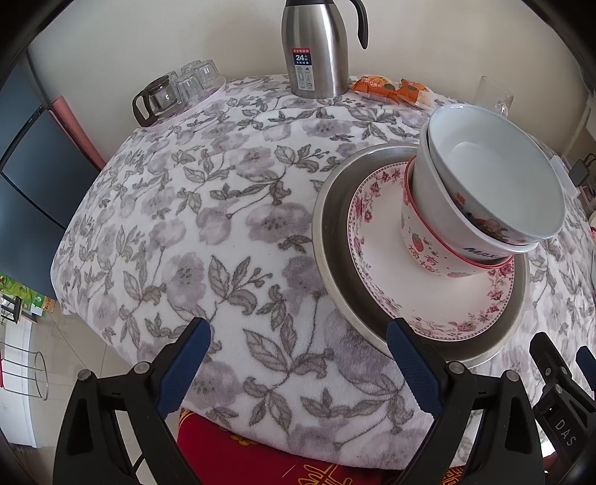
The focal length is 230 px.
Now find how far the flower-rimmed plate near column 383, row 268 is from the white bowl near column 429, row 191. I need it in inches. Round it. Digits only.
3

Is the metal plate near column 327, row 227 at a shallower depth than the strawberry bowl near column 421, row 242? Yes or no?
no

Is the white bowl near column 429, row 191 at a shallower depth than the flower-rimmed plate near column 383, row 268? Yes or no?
yes

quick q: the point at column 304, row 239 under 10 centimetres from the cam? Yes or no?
no

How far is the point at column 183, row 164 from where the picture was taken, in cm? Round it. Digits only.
34

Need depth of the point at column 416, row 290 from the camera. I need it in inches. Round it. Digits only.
7

